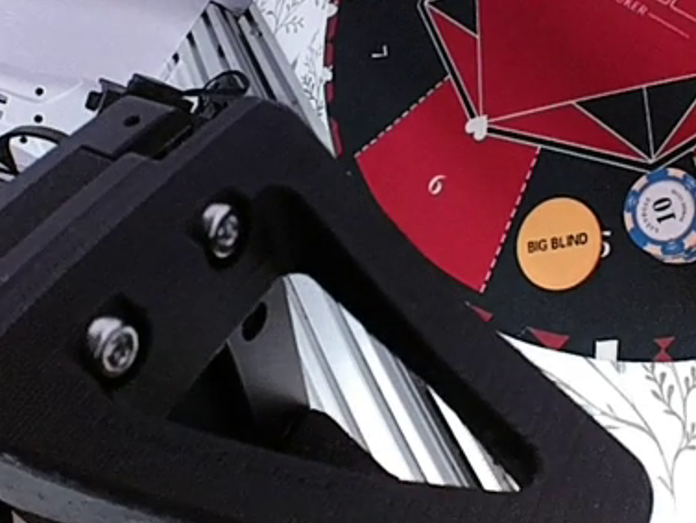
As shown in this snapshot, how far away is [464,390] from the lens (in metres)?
0.07

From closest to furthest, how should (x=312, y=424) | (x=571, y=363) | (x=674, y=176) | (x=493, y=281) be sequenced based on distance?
(x=312, y=424) → (x=674, y=176) → (x=571, y=363) → (x=493, y=281)

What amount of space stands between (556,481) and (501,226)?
290 mm

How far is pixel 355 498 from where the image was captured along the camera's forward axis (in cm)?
6.2

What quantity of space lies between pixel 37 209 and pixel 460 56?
34.2cm

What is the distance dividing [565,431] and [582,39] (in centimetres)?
31.1

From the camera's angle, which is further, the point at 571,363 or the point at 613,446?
the point at 571,363

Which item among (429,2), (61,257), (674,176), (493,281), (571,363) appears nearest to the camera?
(61,257)

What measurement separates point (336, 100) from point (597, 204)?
8.77 inches

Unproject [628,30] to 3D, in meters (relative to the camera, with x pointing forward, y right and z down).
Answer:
(0.303, 0.151, -0.125)

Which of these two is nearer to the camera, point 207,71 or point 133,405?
point 133,405

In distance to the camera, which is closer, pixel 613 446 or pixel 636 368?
pixel 613 446

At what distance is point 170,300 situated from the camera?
0.242 feet

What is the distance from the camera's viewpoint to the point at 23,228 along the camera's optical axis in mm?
80

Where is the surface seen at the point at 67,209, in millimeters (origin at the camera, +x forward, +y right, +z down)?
(74, -36, -6)

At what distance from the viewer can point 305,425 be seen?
0.16 metres

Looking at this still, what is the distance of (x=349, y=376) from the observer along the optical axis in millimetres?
409

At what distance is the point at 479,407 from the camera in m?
0.07

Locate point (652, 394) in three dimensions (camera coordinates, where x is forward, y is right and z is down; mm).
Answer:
(273, 145, 66)

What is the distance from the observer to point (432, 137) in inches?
15.24

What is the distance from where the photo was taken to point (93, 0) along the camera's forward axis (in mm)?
577

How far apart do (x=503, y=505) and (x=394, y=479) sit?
0.01m

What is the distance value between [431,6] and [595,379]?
0.882 feet
